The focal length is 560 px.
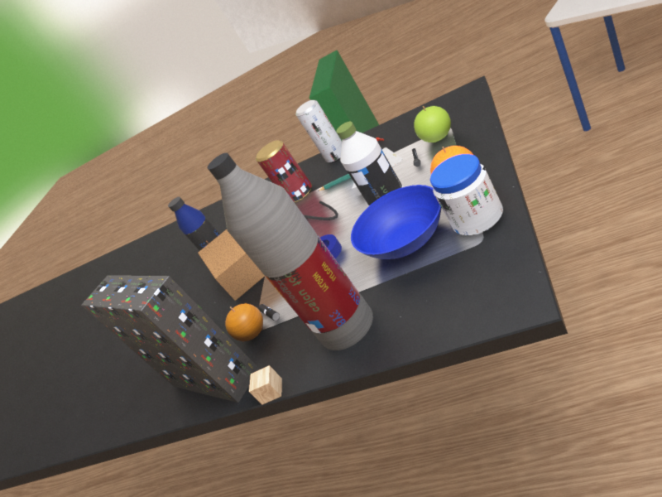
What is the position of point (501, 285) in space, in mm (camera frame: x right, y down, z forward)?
(219, 47, 720)

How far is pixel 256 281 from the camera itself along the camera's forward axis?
1033mm

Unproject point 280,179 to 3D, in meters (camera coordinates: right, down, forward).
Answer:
(-0.104, -0.141, 1.150)

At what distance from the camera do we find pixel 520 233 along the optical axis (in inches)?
30.37

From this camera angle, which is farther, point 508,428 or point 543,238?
point 543,238

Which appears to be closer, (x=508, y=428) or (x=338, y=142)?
(x=338, y=142)

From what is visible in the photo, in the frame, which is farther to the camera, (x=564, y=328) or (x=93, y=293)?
(x=93, y=293)

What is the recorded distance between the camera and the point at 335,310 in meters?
0.75

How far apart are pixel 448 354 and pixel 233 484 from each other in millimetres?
1295

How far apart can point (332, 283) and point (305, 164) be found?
0.62 m

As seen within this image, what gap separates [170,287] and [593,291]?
1257mm

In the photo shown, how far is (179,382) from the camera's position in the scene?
893 mm

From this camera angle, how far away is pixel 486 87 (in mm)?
1123

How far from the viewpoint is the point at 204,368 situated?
778 mm

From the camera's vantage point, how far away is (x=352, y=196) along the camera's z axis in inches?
42.61

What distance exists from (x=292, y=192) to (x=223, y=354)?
45.9 centimetres

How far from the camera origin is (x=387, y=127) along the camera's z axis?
4.009 ft
